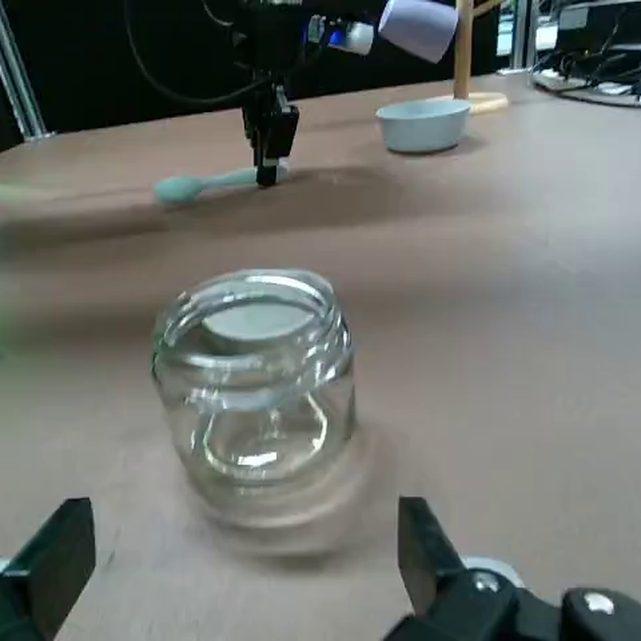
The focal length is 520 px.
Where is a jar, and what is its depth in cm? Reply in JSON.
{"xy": [254, 347], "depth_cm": 20.4}
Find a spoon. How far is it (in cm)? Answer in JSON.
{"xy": [179, 187], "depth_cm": 64.0}
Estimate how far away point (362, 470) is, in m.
0.219
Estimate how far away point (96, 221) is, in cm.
59.8
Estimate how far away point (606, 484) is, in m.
0.196
